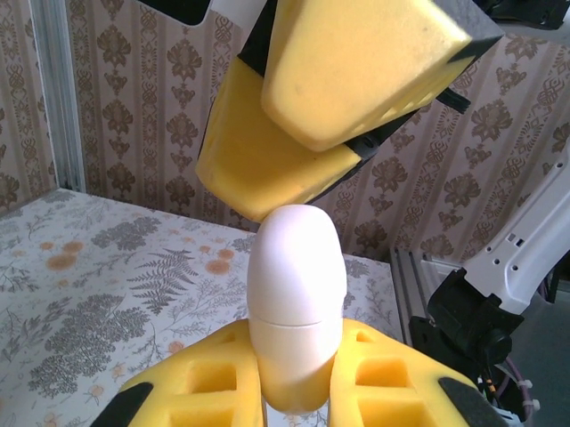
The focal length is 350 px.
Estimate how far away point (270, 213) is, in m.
0.082
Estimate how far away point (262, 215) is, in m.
0.087
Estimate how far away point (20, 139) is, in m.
0.654
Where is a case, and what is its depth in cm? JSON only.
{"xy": [297, 285], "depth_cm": 6.5}
